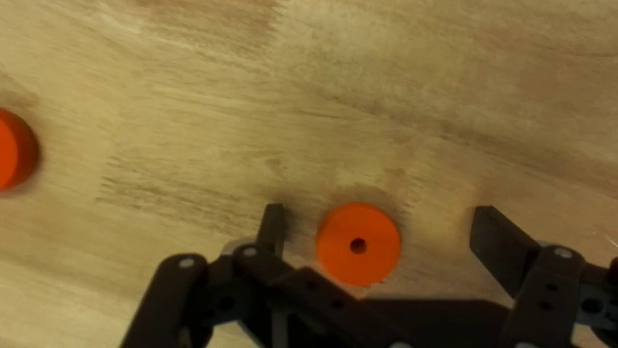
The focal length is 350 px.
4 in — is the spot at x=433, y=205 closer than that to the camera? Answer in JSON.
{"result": false}
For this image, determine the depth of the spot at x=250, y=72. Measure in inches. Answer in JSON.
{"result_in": 5.9}
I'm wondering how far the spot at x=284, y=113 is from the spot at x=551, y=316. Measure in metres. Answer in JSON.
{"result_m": 0.113}
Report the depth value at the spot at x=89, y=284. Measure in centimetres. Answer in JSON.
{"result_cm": 16.3}
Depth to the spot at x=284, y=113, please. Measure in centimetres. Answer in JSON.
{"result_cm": 15.2}
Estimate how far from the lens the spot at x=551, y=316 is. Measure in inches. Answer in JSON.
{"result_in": 3.1}
